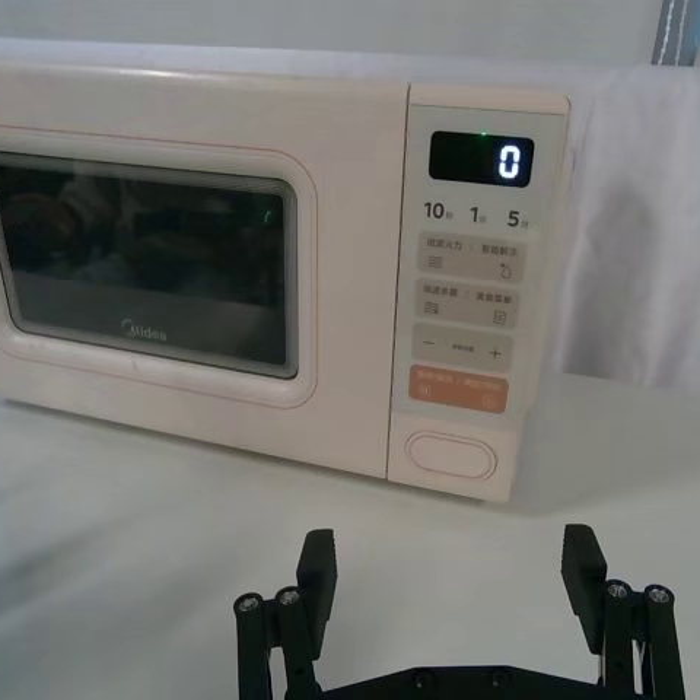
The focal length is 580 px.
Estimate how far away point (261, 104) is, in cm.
30.7
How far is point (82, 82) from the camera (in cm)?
32.4
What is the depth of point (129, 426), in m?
0.434
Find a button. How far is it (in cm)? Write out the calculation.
Location: (467, 458)
Opposite edges: (405, 446), (494, 463)
Apparent size = √((494 − 405)² + (463 − 446)²) = 91 px
Real size ≈ 5.6 cm
Distance = focal length × real size ÷ apparent size = 580 × 5.6 ÷ 91 = 35.7 cm
